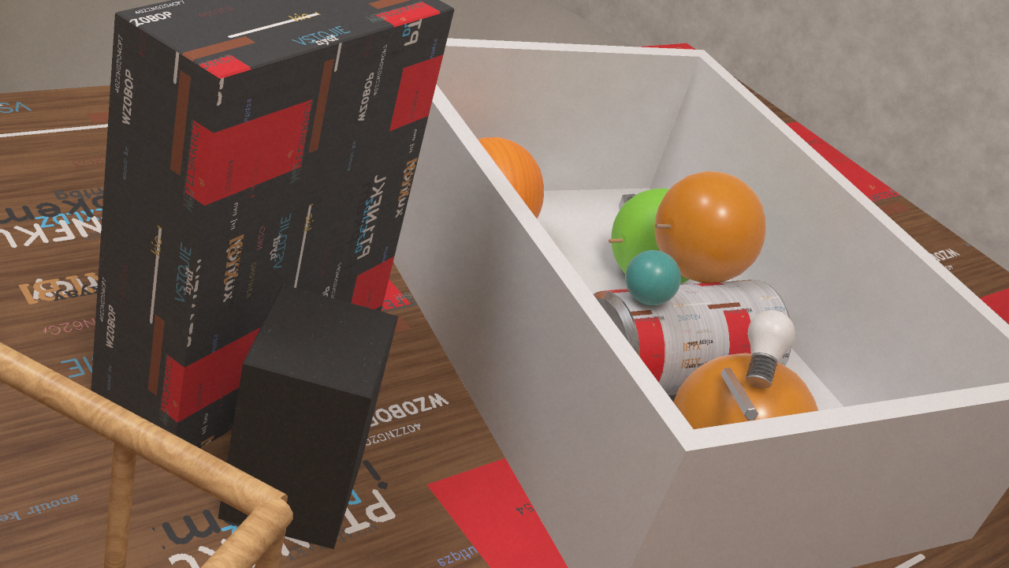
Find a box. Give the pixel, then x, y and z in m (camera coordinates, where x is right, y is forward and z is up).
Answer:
(309,406), at (-0.085, 0.503, -0.054)

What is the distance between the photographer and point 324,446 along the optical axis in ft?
1.69

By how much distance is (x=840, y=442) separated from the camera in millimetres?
540

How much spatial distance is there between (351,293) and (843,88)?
8.859ft

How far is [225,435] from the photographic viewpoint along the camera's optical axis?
594 mm

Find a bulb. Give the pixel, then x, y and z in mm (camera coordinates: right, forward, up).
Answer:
(768,345), at (136, 595, -32)

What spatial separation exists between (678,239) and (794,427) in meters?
0.20

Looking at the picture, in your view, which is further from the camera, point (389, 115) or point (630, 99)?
point (630, 99)

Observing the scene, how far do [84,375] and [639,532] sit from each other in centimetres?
30.0

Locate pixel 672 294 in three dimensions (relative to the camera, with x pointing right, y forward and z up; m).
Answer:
(0.095, 0.651, -0.006)

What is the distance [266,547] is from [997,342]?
47.7 centimetres

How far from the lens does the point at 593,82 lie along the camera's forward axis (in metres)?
0.83

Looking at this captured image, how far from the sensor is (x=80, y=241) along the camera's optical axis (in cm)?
69.0

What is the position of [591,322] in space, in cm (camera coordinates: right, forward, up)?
(4.1, 54.8, -1.8)

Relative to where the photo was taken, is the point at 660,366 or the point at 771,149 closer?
the point at 660,366

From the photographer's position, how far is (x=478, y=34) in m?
3.24

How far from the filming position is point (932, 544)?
25.98 inches

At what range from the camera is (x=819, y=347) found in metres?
0.76

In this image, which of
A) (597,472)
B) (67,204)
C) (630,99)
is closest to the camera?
(597,472)
